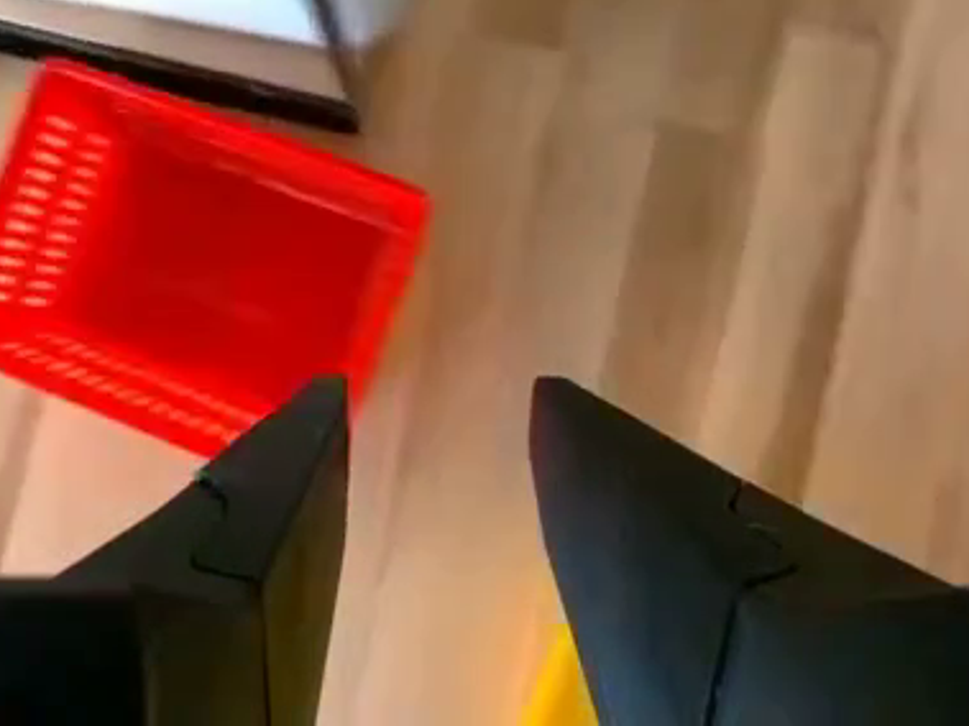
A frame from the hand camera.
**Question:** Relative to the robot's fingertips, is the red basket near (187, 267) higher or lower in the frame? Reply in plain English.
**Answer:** In the frame, the red basket near (187, 267) appears higher than the robot's fingertips.

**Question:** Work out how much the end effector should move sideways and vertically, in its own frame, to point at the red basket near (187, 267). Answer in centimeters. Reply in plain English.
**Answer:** The alignment correction needed for the red basket near (187, 267) in the gripper's own frame is 9.1 centimetres left and 6.1 centimetres down.

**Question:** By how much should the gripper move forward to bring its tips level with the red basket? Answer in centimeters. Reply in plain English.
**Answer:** For the fingertips to be even with the red basket, the arm must advance 23.1 centimetres.

